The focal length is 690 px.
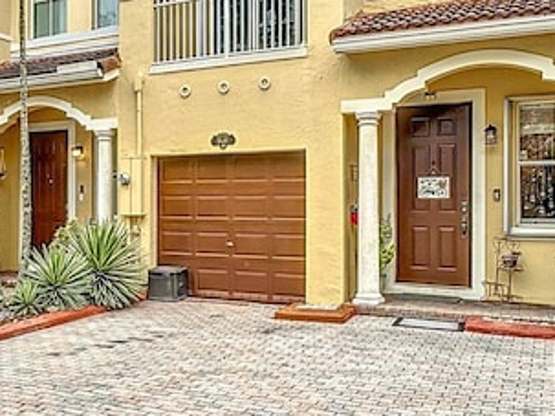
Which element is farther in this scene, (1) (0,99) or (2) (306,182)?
(1) (0,99)

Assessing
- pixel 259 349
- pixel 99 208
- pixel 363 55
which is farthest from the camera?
pixel 99 208

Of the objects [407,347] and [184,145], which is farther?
[184,145]

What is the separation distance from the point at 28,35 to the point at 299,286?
813 centimetres

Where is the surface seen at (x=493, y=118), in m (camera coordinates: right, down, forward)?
(3.27, -1.39, 10.55)

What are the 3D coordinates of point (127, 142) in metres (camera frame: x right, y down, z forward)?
(-2.59, -1.14, 11.64)

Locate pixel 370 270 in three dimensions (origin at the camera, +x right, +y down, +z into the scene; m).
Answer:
(1.35, 0.88, 10.33)

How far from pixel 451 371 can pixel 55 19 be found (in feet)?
35.5

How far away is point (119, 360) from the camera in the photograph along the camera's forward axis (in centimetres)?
778

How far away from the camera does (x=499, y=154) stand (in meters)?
10.5

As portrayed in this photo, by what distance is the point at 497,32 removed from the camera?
28.7ft

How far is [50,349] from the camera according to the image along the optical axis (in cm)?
829

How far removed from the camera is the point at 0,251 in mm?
14565

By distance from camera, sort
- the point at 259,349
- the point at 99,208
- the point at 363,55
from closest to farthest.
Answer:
the point at 259,349
the point at 363,55
the point at 99,208

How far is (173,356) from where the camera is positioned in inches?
312

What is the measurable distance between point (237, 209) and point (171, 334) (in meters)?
2.87

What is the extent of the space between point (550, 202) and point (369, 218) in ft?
9.06

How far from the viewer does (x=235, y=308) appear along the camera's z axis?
423 inches

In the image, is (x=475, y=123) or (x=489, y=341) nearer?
(x=489, y=341)

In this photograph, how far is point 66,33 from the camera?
1368cm

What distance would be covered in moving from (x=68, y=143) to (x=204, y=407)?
9.10 meters

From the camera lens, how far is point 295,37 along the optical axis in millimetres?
10413

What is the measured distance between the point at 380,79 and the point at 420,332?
3518 mm
